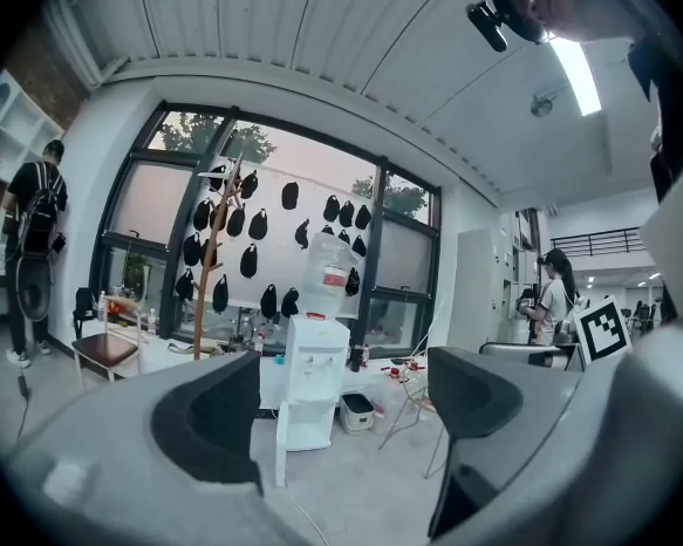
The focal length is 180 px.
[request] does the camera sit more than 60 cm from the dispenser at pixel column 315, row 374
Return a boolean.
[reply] true
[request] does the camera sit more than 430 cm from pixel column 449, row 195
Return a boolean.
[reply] false
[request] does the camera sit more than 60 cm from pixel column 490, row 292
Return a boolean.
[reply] true
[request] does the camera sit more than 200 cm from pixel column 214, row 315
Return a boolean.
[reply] false
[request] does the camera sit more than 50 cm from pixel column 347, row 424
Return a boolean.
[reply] true
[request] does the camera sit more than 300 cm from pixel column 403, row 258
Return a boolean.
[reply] false
